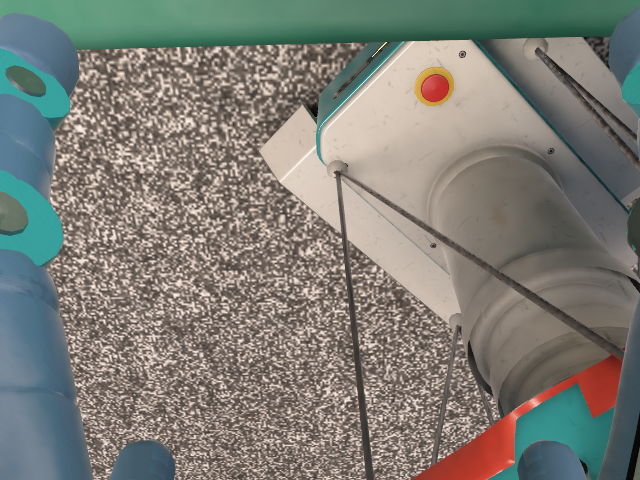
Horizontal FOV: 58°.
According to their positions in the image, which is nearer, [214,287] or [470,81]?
[470,81]

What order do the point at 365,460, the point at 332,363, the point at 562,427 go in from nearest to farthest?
1. the point at 562,427
2. the point at 365,460
3. the point at 332,363

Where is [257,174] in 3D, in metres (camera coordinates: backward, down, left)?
(-1.029, -0.116, 0.111)

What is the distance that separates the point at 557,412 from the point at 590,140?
0.603 m

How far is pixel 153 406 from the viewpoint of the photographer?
1.335m

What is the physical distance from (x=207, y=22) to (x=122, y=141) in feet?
2.862

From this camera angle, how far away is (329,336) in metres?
1.216

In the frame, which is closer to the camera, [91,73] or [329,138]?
[329,138]

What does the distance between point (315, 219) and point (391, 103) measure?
15.47 inches

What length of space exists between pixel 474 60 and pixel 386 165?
165 millimetres

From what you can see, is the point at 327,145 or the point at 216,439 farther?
the point at 216,439

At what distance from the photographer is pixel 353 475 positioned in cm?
144.4

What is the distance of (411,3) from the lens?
7.35 inches

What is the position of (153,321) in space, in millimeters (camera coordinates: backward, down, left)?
(-1206, 169, 345)

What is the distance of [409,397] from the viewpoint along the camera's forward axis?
1301mm

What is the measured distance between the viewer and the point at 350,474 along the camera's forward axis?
1442 millimetres

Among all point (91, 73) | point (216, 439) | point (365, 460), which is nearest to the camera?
point (365, 460)

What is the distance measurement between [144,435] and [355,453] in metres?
0.506

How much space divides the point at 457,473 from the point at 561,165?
19.53 inches

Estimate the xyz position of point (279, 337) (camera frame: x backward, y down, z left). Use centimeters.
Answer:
(-122.1, 20.5, 8.5)

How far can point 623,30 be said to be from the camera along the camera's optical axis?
0.092 m

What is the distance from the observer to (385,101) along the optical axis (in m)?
0.714

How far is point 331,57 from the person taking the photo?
0.922m
